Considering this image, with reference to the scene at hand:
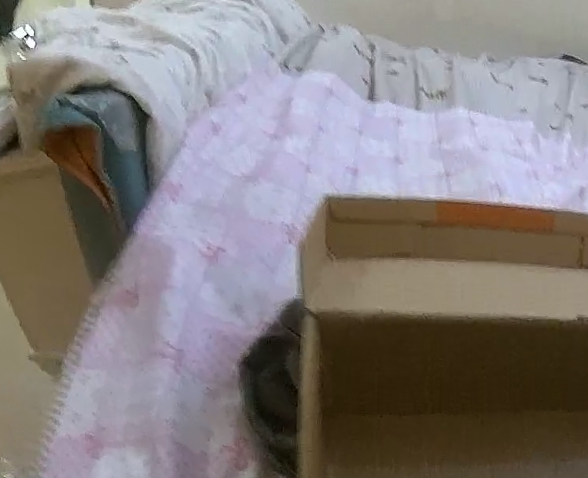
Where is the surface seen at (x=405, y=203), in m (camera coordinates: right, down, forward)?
(0.084, -0.029, 0.369)

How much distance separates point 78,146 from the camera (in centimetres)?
42.6

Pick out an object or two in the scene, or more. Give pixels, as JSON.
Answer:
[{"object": "cardboard box", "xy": [555, 300]}]

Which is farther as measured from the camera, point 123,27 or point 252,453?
point 123,27

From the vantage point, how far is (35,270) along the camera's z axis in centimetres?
81.1

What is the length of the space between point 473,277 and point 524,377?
0.229ft

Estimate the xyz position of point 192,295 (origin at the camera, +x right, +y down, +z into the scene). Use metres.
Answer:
(-0.085, 0.045, 0.401)

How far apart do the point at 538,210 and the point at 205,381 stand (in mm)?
294

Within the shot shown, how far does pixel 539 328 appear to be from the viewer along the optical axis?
196 millimetres

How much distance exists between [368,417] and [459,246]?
0.165m

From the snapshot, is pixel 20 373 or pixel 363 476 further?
pixel 20 373

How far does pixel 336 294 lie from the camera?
0.227 metres

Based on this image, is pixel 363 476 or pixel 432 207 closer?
pixel 363 476

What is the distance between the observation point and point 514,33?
56.11 inches

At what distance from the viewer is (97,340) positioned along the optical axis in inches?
15.24

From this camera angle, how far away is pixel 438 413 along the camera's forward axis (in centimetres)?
26.6

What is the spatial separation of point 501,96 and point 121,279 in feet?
2.820

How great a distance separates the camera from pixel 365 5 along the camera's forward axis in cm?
145.2
